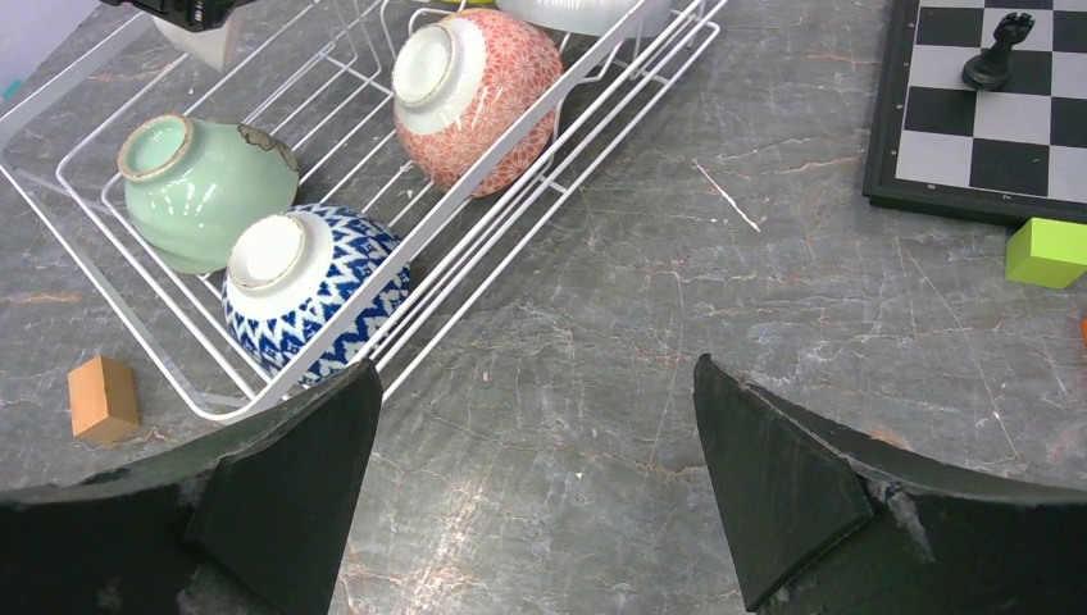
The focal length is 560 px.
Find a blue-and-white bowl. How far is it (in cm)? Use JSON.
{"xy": [307, 255], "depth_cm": 29.8}
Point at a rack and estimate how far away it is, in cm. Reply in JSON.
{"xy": [337, 76], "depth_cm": 44.4}
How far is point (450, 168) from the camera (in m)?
0.323
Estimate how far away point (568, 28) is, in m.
0.330
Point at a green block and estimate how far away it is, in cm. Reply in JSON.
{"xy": [1047, 246], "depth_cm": 27.2}
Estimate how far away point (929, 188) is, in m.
0.302
